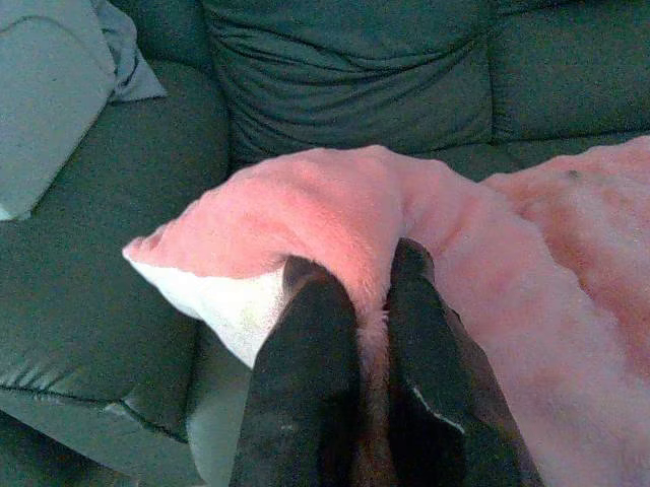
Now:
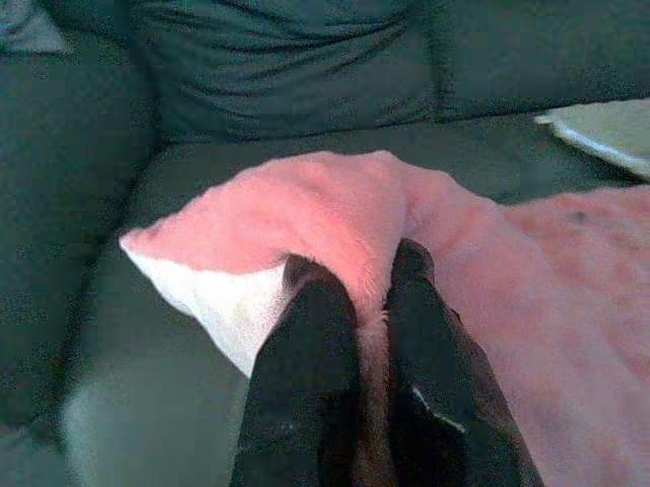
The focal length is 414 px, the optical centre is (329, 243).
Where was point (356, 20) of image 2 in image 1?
[418, 51]
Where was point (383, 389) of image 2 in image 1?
on the gripper
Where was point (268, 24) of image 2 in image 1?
[335, 59]
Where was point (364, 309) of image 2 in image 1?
moved
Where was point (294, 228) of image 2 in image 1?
moved
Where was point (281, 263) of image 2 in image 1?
moved
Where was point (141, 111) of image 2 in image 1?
[220, 139]
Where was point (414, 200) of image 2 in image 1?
moved
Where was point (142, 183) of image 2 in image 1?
hidden
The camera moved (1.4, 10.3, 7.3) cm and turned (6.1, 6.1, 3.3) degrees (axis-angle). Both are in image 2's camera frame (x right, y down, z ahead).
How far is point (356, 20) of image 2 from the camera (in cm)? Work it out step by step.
In image 1: (418, 51)
Lens distortion: small
Without the rotation = (418, 51) rotated by (-6.1, -6.1, -3.3) degrees = (361, 101)
Disparity in y = 101 - 20 = 81 px
Pixels from centre = 101 - 243 = -142 px
Depth = (focal length · move down - pixels from centre · move ahead) / disparity = (414 · 10.3 - (-142) · 7.3) / 81 = (4264.2 - (-1036.6)) / 81 = 5300.8 / 81 = 65.4 cm
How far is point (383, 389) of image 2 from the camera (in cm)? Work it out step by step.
In image 1: it moves with the camera, so can't triangulate
Depth ≈ 6.5 cm
